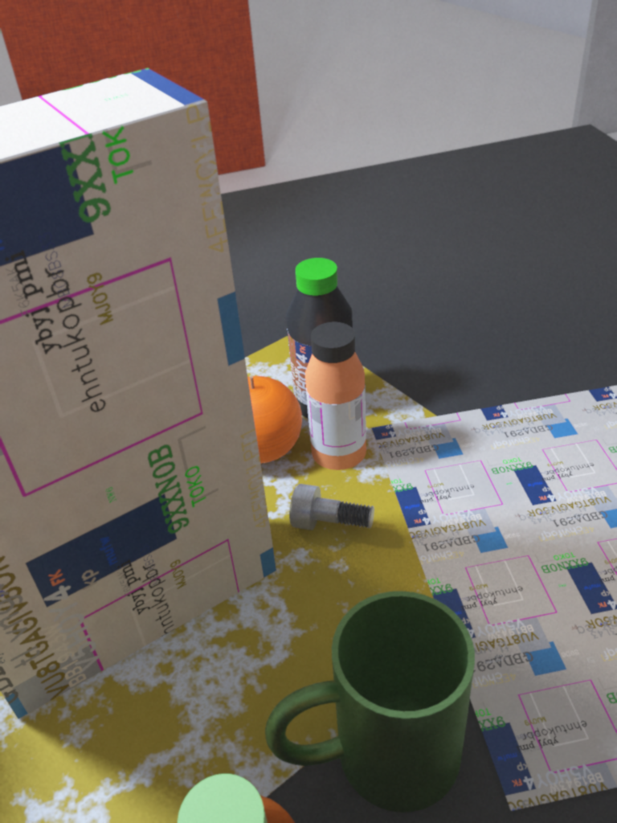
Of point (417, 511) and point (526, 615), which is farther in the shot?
point (417, 511)

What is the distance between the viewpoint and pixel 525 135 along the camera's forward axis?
2.708 m

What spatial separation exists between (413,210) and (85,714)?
2.124 feet

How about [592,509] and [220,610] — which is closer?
[220,610]

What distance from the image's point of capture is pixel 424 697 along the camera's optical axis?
0.436m

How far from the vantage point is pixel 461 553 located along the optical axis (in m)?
0.519

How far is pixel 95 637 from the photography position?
1.477 feet

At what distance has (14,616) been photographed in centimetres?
40.5

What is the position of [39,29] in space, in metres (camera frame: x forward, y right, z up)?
(2.202, -0.760, 1.080)

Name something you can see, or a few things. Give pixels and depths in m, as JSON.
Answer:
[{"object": "bottle", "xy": [336, 398], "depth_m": 0.539}, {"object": "mug", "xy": [392, 673], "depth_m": 0.428}]

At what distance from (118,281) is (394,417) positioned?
1.090 ft

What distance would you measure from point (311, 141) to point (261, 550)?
2526 millimetres

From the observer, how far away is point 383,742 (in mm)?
353

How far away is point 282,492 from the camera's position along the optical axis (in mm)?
572

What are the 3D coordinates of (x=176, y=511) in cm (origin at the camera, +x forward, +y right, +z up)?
(43.3, -7.3, -5.6)

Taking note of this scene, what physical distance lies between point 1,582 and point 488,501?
1.068 feet

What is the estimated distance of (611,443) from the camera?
588mm

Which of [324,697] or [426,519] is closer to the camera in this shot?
[324,697]
